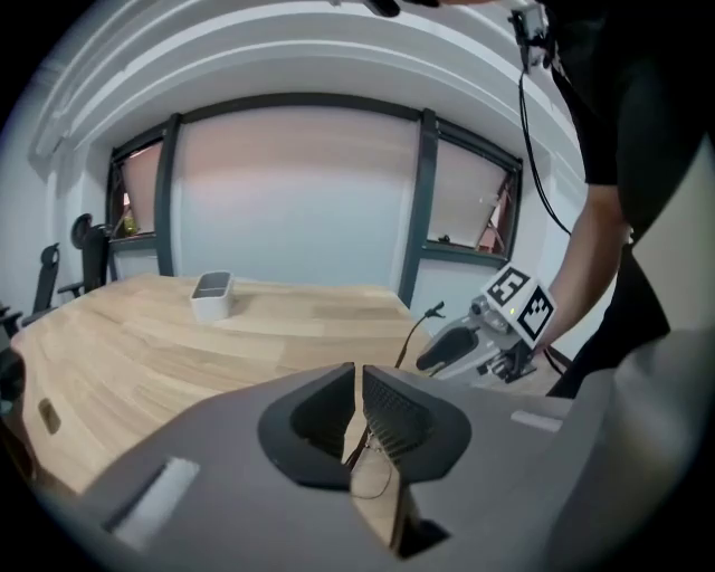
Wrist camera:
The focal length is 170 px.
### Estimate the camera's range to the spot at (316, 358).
28.4 cm

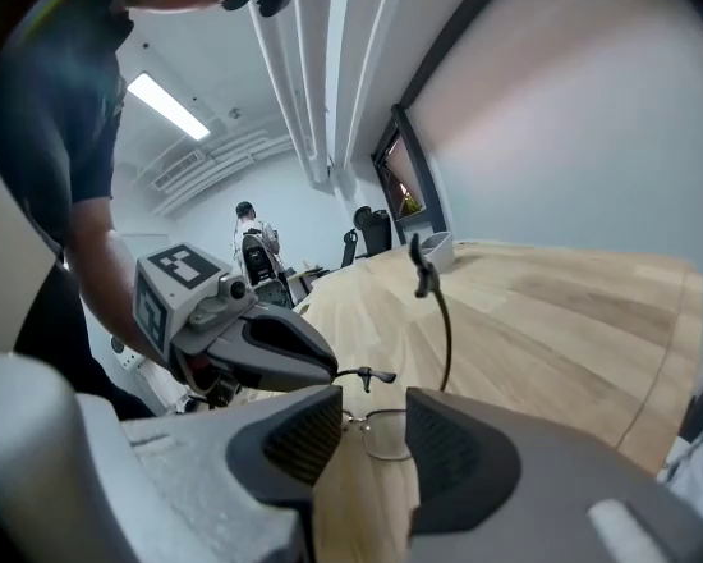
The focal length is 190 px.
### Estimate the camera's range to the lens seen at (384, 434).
14.0 cm

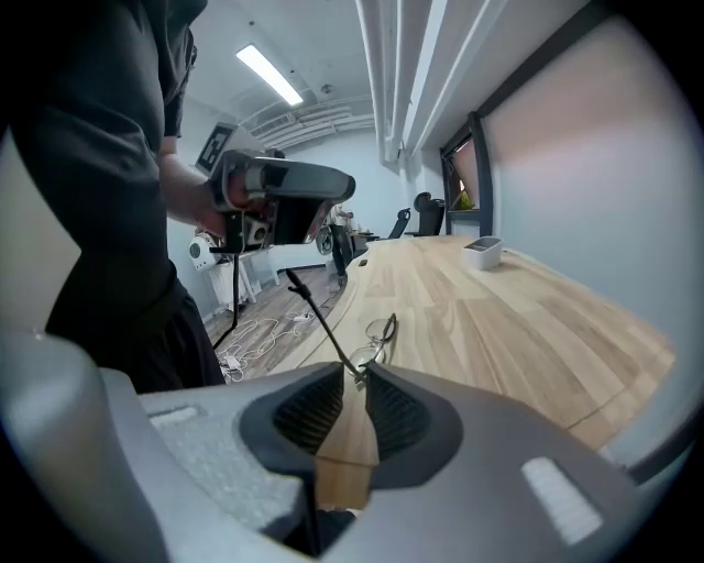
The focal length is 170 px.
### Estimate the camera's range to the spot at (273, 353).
131.6 cm

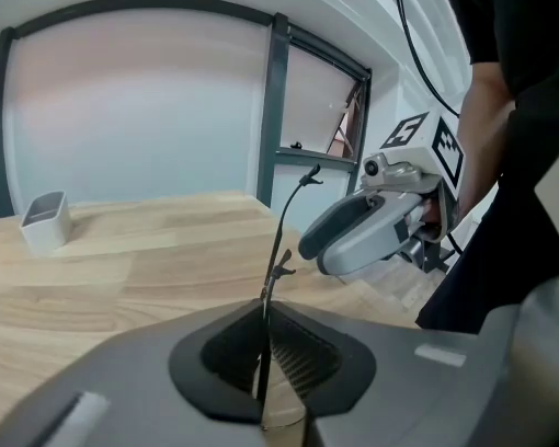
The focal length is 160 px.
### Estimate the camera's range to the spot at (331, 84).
110.8 cm

